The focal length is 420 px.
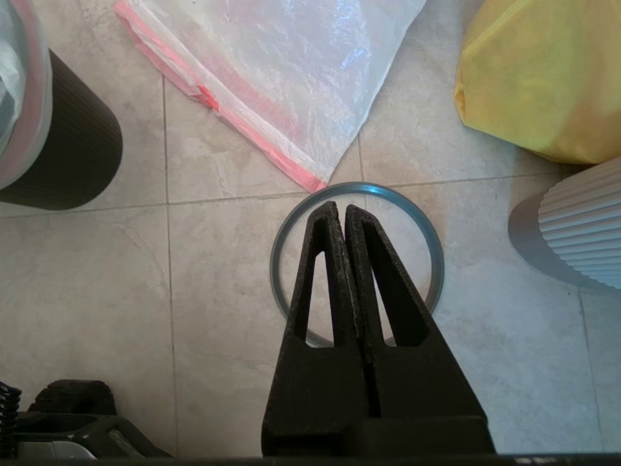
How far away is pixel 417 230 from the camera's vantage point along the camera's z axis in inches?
24.52

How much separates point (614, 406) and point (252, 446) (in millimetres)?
534

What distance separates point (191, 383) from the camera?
607mm

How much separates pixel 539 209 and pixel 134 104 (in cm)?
61.7

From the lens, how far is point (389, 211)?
626 millimetres

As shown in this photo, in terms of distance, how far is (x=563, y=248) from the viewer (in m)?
0.505

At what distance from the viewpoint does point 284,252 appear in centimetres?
62.4

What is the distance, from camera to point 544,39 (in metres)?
0.474

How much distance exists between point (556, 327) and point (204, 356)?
0.528 metres

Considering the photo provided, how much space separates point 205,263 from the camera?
0.627 metres

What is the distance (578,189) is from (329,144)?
1.093 ft

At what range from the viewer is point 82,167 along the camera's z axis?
55.2 cm

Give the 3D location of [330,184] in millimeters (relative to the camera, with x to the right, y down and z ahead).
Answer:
(31, -74, 635)

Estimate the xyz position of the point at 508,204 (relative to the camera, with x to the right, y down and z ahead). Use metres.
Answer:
(0.301, -0.044, 0.621)

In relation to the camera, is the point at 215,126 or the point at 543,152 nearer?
the point at 543,152

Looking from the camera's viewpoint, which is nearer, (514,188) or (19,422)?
(19,422)
